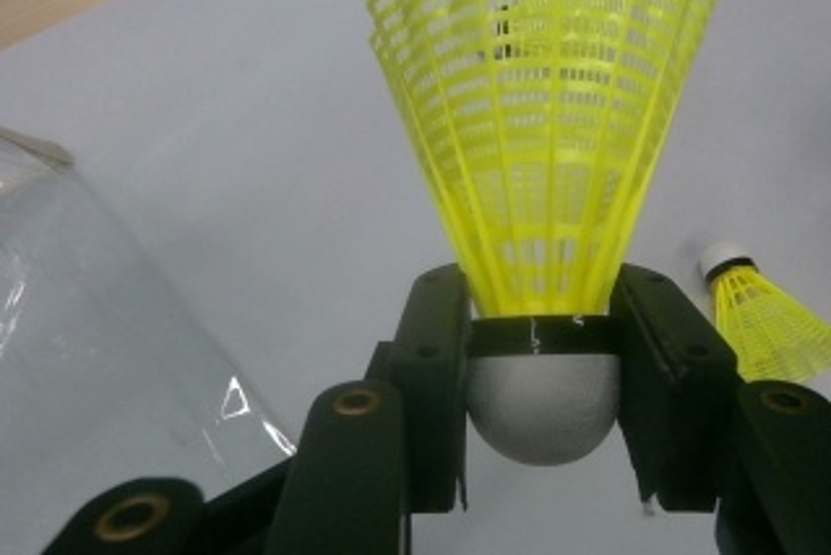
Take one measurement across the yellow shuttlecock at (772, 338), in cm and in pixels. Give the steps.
True size ≈ 7.0 cm
Opposite edges: (709, 285), (817, 375)
Apparent size = √((817 - 709)² + (375 - 285)²) = 141 px
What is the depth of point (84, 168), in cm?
28.5
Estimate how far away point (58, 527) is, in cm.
23.1
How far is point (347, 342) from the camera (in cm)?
27.6
